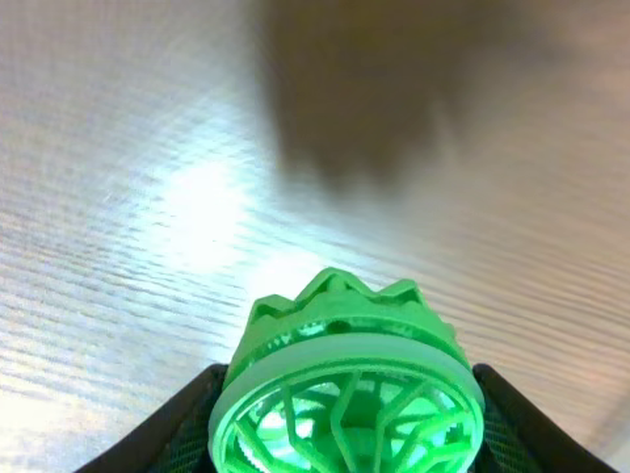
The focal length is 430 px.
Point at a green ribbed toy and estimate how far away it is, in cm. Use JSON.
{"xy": [352, 396], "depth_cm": 7.0}
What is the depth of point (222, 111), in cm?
12.9
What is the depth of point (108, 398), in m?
0.178
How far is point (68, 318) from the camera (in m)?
0.159
